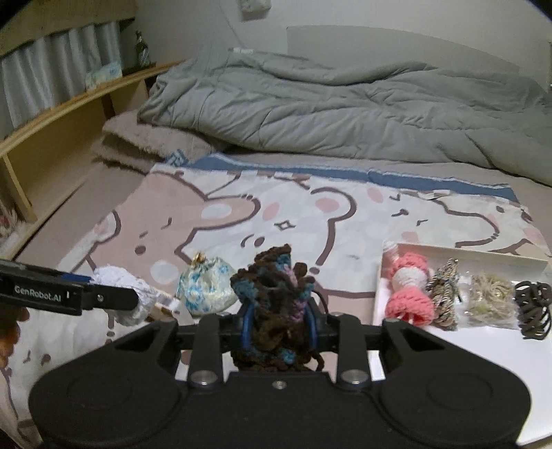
ok so the surface at (448, 295) and the surface at (242, 69), which one is further away from the camera in this shot
Answer: the surface at (242, 69)
Can you see whether the surface at (115, 98) or the surface at (157, 166) is farther from the camera?
Answer: the surface at (115, 98)
How far is the surface at (375, 245) from where the picture was taken? Measure in centimetres.
Answer: ~39.8 centimeters
